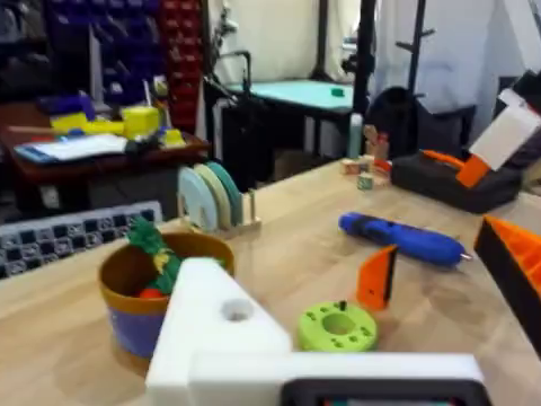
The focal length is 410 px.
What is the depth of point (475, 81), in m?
2.330
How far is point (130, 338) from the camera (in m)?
0.388
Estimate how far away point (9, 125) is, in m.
2.050
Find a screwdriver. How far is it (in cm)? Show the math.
Pixel: (432, 247)
Edge pixels: (339, 219), (469, 258)
Span in pixels = sqrt((469 - 339)^2 + (258 - 219)^2) = 136 px
Physical span ≈ 21.2 cm
Depth = focal length * physical span / span in pixels = 410 * 21.2 / 136 = 63.9 cm
